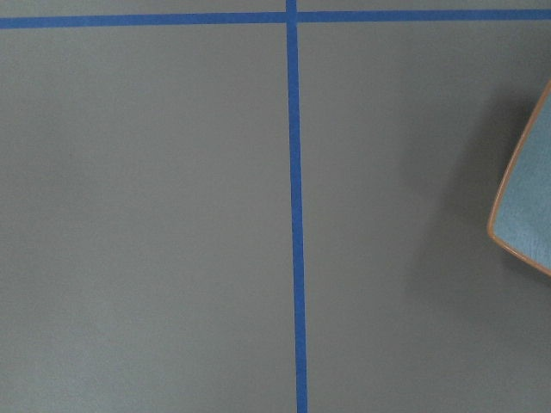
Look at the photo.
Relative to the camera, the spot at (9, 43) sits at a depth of 36.6 centimetres.
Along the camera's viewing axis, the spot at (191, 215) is 37.3 centimetres out.
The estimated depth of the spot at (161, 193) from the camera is 37.2 centimetres.
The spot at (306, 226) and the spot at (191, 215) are 10.8 centimetres apart.
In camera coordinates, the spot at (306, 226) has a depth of 37.6 centimetres.
